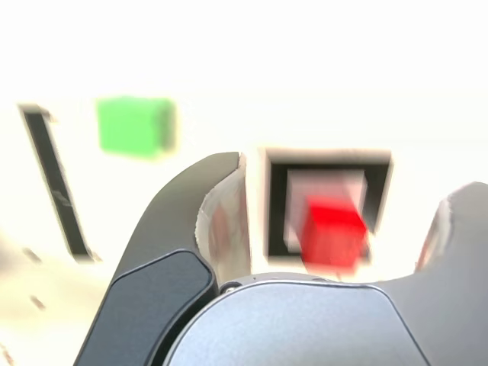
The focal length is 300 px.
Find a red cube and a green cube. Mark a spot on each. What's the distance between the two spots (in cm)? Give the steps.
Red cube: at (329, 232), depth ~ 21.7 cm
Green cube: at (136, 126), depth ~ 18.3 cm
Gap across the image ~ 14.8 cm
Depth gap = 21.7 - 18.3 = 3.4 cm
Total distance = sqrt(gap across the image**2 + depth gap**2) = sqrt(14.8**2 + 3.4**2) = 15.2 cm
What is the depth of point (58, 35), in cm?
19.4
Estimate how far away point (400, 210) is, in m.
0.244
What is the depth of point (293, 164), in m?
0.229
